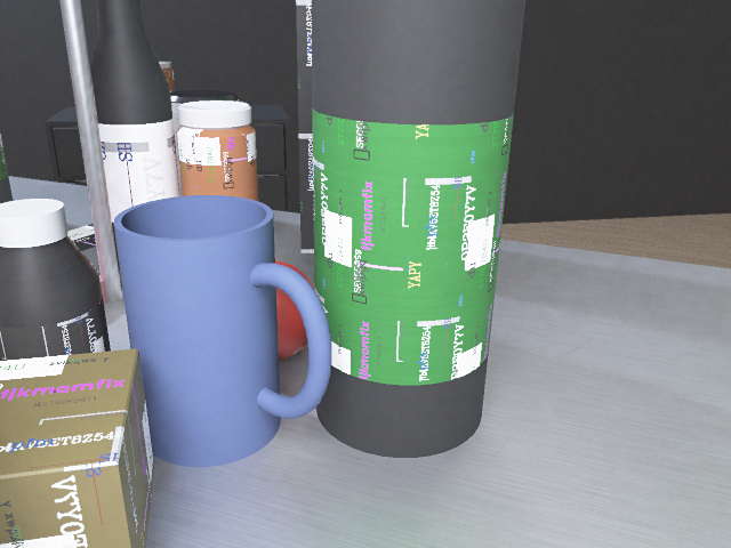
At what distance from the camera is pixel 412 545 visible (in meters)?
0.253

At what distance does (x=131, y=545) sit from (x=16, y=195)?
23.59 inches

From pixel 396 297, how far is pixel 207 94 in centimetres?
38.9

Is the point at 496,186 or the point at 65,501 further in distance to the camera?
the point at 496,186

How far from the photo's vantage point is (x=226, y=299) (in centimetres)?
26.6

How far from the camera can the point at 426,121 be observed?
24.3 centimetres

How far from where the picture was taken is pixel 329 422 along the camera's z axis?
31.6cm

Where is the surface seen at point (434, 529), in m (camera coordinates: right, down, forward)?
(0.028, 0.104, 0.261)

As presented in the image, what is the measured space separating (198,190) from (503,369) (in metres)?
0.271

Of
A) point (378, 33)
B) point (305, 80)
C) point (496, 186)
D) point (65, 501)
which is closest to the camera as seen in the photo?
point (65, 501)

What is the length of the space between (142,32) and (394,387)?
1.100ft

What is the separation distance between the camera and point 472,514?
0.269m

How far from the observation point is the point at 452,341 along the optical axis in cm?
28.3

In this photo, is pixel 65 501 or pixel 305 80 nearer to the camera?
pixel 65 501

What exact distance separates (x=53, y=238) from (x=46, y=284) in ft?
0.067

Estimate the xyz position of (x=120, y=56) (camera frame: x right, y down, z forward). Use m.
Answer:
(-0.173, -0.154, 0.453)

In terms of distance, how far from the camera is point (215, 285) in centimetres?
26.2

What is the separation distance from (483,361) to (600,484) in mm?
74

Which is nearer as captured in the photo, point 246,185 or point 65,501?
point 65,501

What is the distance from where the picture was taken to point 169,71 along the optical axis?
6.007 ft

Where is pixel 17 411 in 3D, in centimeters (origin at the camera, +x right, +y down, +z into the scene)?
(-12.2, 4.8, 22.4)

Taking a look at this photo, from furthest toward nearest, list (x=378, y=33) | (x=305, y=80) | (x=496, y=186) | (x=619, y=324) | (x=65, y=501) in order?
(x=305, y=80)
(x=619, y=324)
(x=496, y=186)
(x=378, y=33)
(x=65, y=501)

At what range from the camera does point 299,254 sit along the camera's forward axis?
55.1 centimetres
